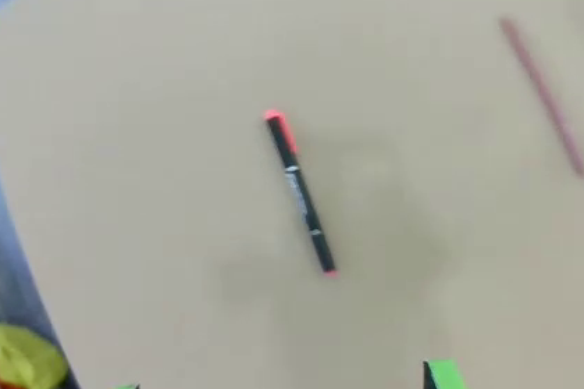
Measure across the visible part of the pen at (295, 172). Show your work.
Real size ≈ 13.7 cm
Edge pixels: (273, 110), (332, 275)
Size in pixels = √((332 - 273)² + (275 - 110)²) = 175 px
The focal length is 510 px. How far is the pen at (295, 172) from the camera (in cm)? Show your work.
Depth = focal length · real size / size in pixels = 510 · 13.7 / 175 = 39.9 cm
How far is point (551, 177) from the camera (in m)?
0.362
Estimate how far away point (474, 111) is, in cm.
36.8
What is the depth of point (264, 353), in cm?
41.4
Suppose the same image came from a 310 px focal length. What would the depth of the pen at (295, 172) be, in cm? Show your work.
Depth = focal length · real size / size in pixels = 310 · 13.7 / 175 = 24.3 cm
